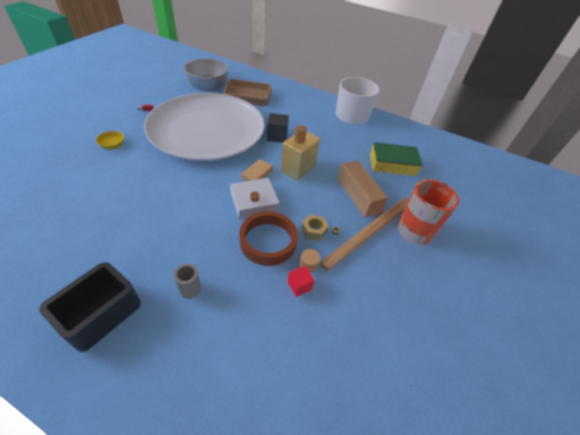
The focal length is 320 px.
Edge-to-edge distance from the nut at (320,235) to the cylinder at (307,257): 0.034 meters
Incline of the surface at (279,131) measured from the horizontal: 90 degrees
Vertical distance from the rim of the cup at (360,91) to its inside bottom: 0.066 meters
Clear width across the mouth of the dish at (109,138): 0.050 meters
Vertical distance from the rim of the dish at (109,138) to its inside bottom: 0.010 meters
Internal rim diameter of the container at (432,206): 0.060 meters
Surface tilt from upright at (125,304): 1 degree
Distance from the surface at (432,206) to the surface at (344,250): 0.148 meters
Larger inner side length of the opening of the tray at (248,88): 0.106 meters
